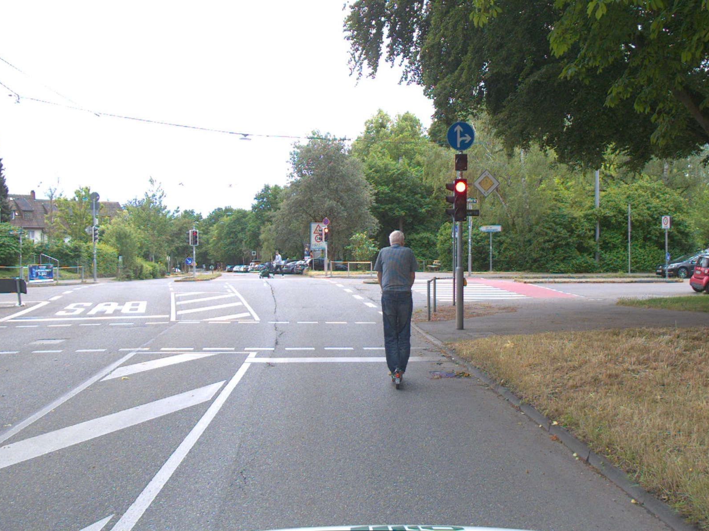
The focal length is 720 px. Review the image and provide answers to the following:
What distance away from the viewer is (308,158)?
55.9 m

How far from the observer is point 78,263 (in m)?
50.5

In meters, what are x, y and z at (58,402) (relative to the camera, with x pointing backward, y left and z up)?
(-7.93, 3.25, -1.43)

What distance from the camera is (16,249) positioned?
38755 mm

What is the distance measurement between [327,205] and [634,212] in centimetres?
2152

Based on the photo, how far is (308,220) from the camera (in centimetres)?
5962

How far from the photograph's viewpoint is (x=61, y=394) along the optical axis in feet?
27.4

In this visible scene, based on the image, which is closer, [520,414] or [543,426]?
[543,426]

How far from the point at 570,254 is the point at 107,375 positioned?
40.0m

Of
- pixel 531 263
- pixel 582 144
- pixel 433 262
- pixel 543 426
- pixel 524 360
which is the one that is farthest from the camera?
pixel 433 262

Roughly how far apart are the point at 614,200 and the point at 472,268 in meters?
10.2

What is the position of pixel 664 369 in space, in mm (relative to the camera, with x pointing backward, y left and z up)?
(-7561, -3303, -1054)

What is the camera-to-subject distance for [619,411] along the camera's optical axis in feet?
20.2

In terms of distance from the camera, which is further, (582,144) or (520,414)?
(582,144)

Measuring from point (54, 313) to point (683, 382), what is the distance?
17.6 meters

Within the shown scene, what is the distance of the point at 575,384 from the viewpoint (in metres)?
7.42

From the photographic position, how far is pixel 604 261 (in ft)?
150

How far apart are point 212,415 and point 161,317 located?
12.0m

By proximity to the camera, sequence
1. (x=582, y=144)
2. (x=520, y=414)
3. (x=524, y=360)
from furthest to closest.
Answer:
1. (x=582, y=144)
2. (x=524, y=360)
3. (x=520, y=414)

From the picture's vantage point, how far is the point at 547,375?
826cm

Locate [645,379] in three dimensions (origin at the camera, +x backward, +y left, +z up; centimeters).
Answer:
(-732, -300, -112)

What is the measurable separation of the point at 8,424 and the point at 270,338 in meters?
7.51

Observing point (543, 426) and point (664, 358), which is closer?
point (543, 426)
